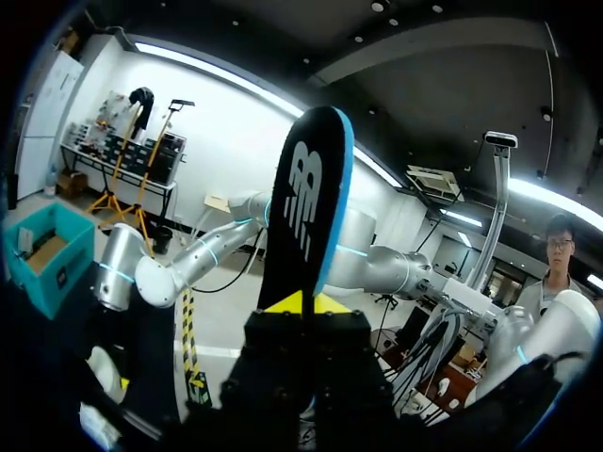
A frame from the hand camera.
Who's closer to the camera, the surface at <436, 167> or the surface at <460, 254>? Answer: surface at <436, 167>
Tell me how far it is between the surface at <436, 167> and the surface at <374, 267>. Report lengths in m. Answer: 4.48
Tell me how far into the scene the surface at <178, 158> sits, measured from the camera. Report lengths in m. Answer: 2.27
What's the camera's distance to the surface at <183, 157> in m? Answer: 2.49
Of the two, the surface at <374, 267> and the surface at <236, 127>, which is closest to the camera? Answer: surface at <374, 267>
